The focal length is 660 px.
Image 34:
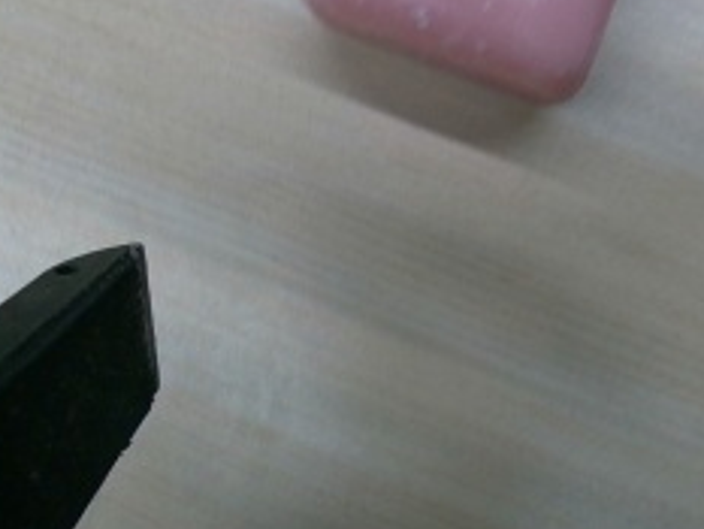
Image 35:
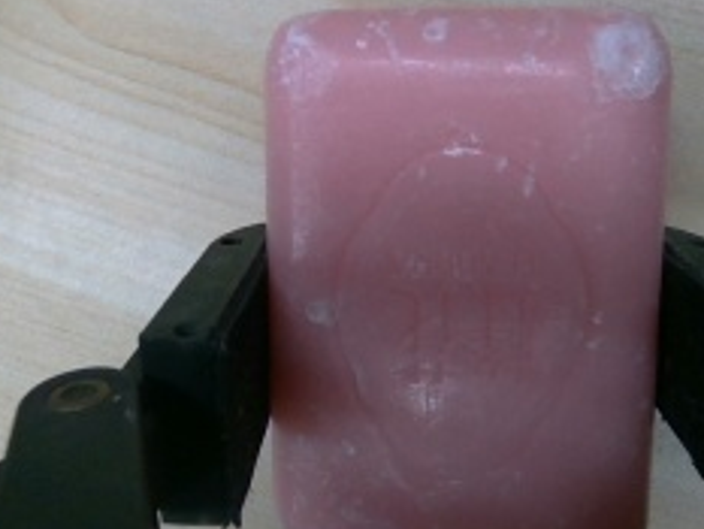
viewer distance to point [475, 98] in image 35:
7 cm.
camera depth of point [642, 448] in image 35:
8 cm.
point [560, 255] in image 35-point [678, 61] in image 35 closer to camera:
Point [560, 255] in image 35.
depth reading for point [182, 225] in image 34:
14 cm.
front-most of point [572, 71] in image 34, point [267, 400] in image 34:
Point [572, 71] in image 34.
